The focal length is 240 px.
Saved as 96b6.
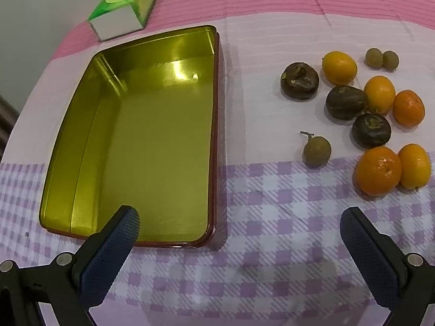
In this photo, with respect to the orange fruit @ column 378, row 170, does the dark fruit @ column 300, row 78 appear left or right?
Left.
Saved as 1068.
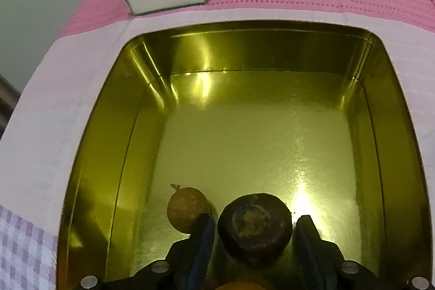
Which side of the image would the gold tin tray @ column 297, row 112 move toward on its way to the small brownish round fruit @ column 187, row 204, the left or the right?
Left.
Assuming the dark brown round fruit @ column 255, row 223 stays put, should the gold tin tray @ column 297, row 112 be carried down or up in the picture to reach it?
Down.
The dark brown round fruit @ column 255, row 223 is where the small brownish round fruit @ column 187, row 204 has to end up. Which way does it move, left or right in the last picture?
Right.
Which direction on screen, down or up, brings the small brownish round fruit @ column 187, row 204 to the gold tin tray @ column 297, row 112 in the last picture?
Up.
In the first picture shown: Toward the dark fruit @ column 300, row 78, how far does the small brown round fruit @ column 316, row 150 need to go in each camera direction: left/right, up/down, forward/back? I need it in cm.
Left 0.3 centimeters, up 7.1 centimeters and forward 4.0 centimeters.
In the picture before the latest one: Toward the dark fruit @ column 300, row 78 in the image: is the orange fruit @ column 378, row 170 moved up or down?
Up.
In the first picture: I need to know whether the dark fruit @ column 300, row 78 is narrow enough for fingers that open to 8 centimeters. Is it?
Yes.
